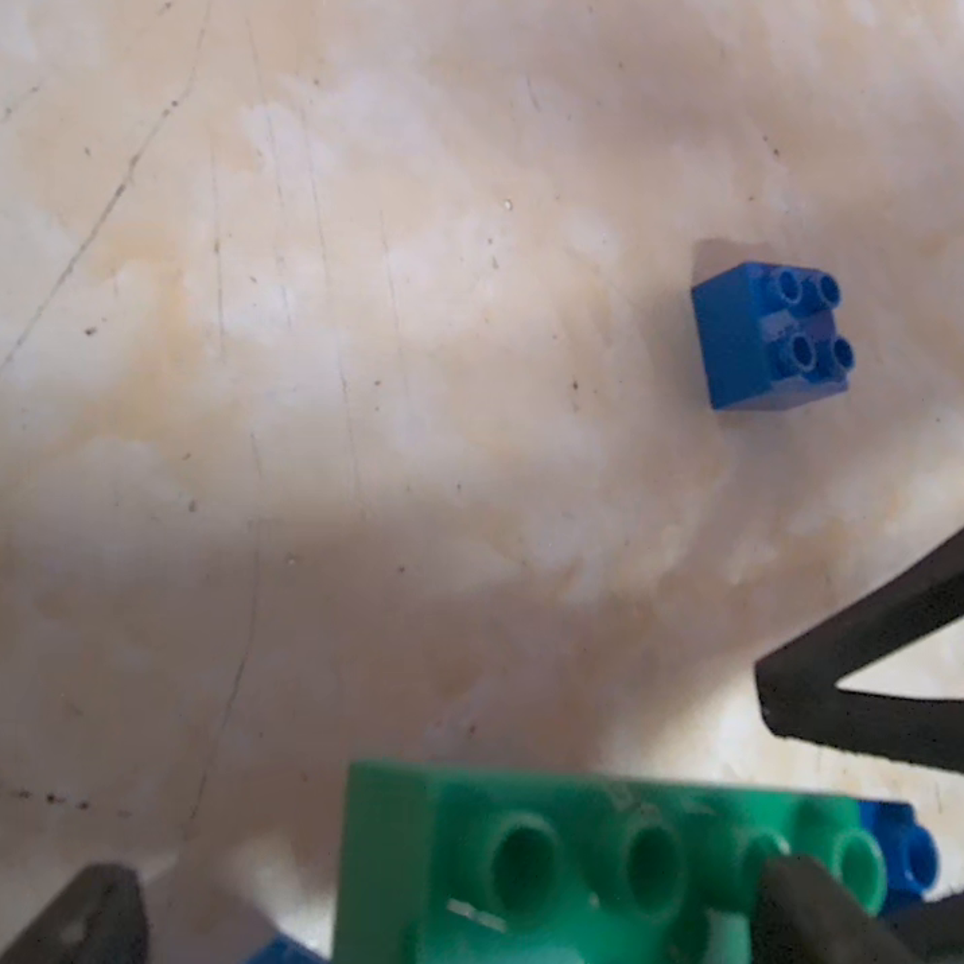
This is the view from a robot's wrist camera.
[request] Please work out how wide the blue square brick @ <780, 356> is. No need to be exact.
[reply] Around 0.03 metres.
